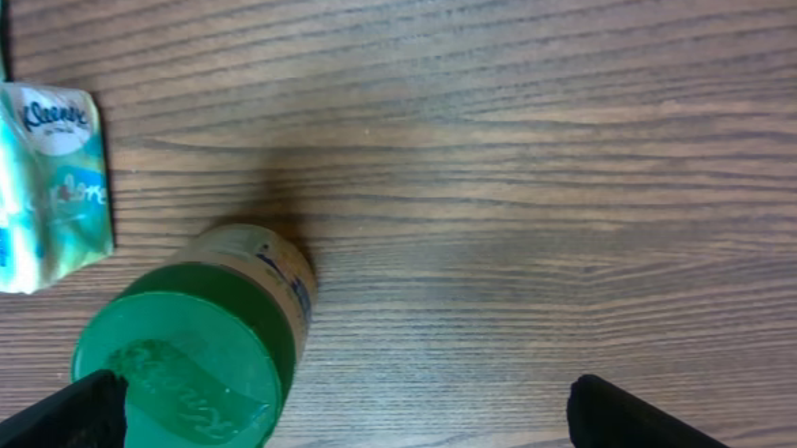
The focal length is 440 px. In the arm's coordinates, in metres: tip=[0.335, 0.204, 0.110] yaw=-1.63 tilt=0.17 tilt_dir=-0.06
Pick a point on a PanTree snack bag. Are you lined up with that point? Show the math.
PanTree snack bag: pixel (12, 132)
Where the gripper would land: (359, 244)
Offset right in the image ≈ -0.119 m
Offset up in the image ≈ 0.053 m
Image right, in the arm's axes = (cos(yaw), sin(yaw)) = (cos(-1.63), sin(-1.63)) = (-0.059, -0.998)
Image up, in the arm's axes = (-sin(yaw), cos(yaw)) = (0.998, -0.059)
Move = offset right × image right + offset up × image up = -0.119 × (-0.059, -0.998) + 0.053 × (0.998, -0.059) = (0.060, 0.116) m
New position = tip + move = (0.335, 0.204) + (0.060, 0.116) = (0.395, 0.320) m
Distance to move = √(0.060² + 0.116²) = 0.131 m
Lined up (within 0.02 m)? 0.131 ≥ 0.02, so no
